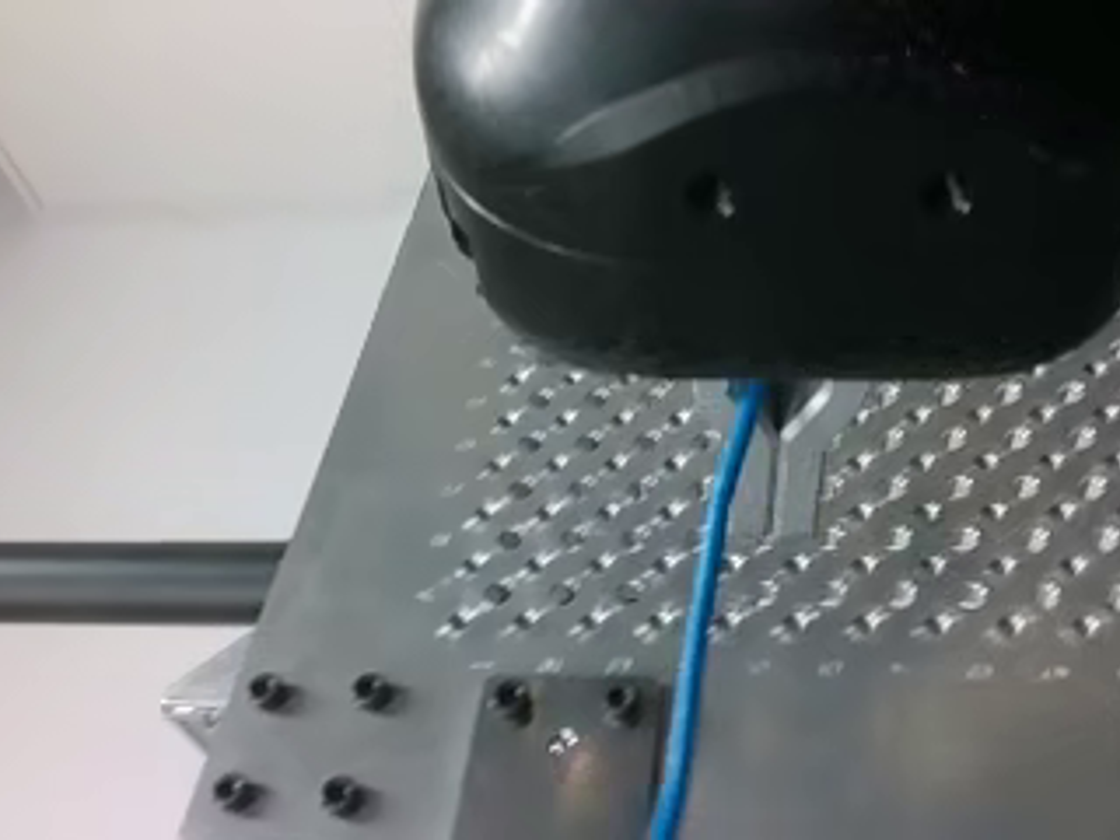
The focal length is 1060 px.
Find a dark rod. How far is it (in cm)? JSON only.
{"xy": [5, 582], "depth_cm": 38.1}
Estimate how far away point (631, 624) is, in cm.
31.1
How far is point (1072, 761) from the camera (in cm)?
27.3
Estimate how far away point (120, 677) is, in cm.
115.2
